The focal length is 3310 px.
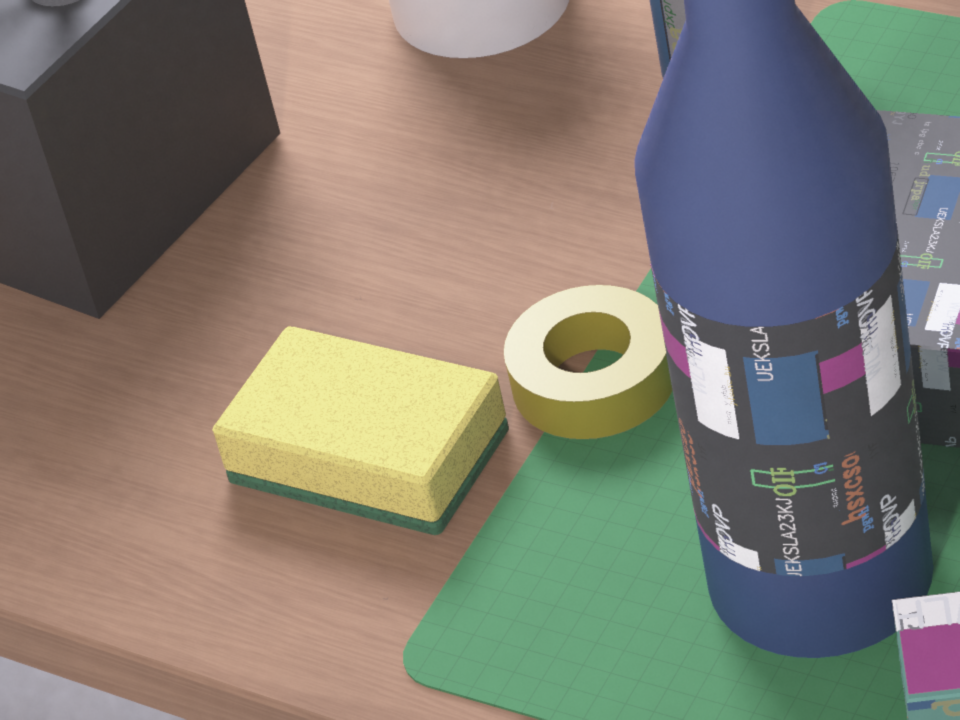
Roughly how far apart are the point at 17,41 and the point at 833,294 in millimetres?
377

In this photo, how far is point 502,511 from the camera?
115.9 centimetres

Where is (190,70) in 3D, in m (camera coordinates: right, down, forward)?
(-0.111, -0.111, 1.271)

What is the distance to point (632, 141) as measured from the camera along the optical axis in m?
1.295

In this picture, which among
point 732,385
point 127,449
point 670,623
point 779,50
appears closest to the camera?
point 779,50

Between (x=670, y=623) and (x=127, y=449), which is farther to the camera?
(x=127, y=449)

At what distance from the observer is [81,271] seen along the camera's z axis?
1.252 metres

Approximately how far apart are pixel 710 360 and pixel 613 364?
17.3 cm

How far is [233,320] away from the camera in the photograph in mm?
1258

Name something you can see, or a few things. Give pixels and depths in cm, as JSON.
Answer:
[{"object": "sponge", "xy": [362, 429], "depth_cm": 116.1}]

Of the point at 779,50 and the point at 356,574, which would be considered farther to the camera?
the point at 356,574

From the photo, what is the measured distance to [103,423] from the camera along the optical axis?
4.029 ft

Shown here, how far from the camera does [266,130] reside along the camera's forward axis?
4.344 ft

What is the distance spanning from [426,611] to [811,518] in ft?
0.516

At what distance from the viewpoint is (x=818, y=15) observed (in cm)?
133.1

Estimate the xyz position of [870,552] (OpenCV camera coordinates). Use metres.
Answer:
(0.125, 0.062, 1.057)

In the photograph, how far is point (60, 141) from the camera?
121.8 cm

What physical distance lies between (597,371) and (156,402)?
17.2 cm
